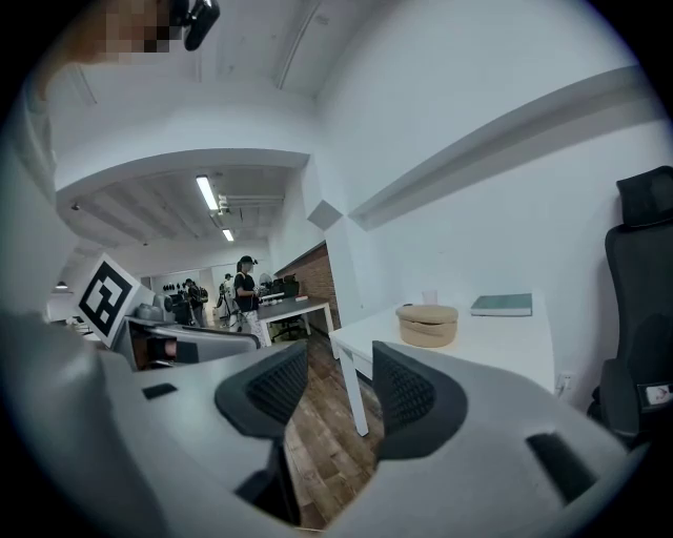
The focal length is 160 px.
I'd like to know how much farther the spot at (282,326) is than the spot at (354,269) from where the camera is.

1.64 m

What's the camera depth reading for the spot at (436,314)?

0.43 m

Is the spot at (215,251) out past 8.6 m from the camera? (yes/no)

No

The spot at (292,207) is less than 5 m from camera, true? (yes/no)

Yes

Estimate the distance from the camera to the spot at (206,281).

4.95 m

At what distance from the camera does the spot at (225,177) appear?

2.42 m

